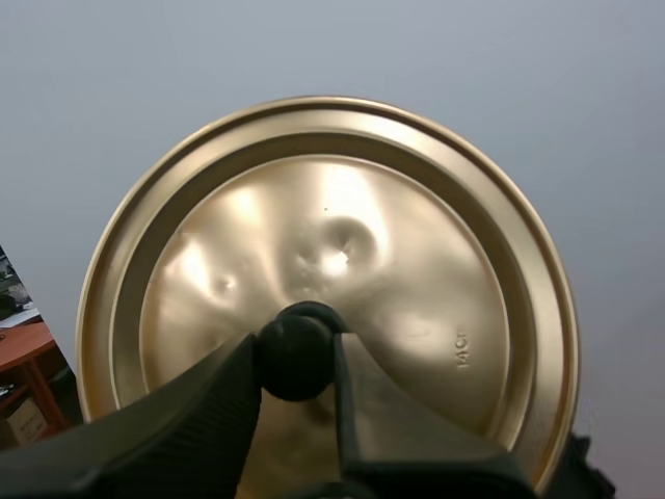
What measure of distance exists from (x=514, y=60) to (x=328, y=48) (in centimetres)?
20.1

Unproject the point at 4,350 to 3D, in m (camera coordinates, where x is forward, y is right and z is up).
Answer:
(1.721, -1.441, -0.440)

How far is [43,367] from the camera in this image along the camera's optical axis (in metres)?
2.299

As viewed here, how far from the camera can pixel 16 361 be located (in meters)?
1.624

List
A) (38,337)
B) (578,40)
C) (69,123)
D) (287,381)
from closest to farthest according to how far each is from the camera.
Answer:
(287,381), (578,40), (69,123), (38,337)

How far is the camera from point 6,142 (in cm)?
49.7

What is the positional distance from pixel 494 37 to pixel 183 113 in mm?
358

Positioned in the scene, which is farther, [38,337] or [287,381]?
[38,337]

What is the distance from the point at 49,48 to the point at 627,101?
64.9 centimetres

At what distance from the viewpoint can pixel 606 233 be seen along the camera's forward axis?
461 millimetres

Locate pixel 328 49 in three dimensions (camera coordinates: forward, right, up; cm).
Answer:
(44.4, -1.2, 22.0)

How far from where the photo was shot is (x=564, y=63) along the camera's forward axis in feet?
1.389

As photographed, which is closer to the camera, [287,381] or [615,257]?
[287,381]

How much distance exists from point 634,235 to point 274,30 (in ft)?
1.534

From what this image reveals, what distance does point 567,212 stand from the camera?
18.19 inches

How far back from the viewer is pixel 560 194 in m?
0.459

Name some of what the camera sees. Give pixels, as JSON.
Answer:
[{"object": "lid", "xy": [416, 261]}]

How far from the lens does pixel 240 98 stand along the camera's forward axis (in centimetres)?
46.5
